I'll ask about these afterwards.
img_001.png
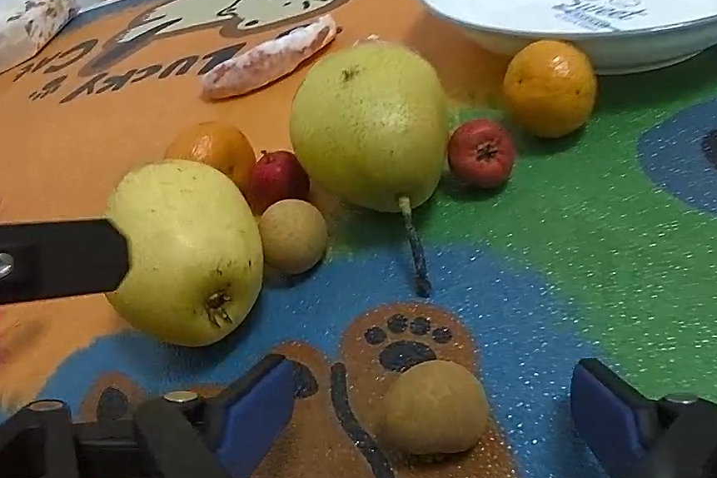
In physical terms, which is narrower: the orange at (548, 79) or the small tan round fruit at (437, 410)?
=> the small tan round fruit
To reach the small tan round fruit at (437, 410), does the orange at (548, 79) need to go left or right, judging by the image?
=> left
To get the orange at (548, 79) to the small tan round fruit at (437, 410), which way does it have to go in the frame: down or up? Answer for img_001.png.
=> down
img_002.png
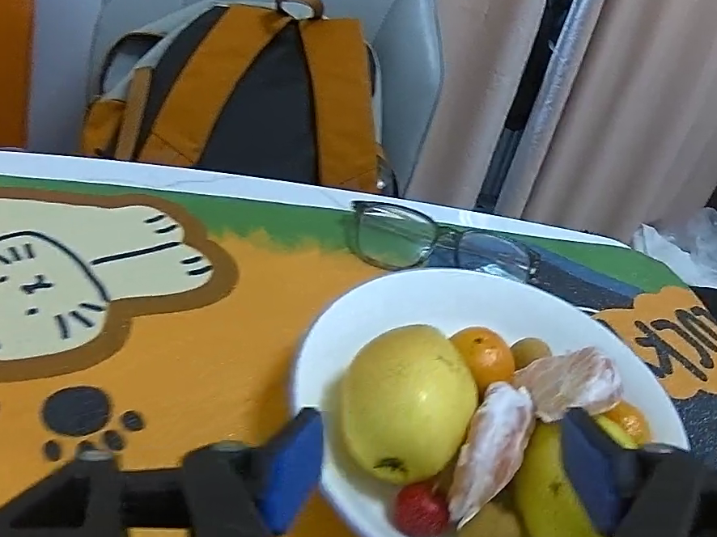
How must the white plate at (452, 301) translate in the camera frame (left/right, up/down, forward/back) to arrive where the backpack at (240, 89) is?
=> left by 9.2 in; up by 8.8 in; forward by 11.0 in
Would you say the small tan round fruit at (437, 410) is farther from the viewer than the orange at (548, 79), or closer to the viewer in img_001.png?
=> closer
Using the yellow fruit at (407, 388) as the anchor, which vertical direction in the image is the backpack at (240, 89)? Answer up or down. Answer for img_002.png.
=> up
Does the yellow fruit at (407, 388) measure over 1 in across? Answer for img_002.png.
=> yes
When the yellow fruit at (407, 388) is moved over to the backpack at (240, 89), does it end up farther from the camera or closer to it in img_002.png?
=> farther
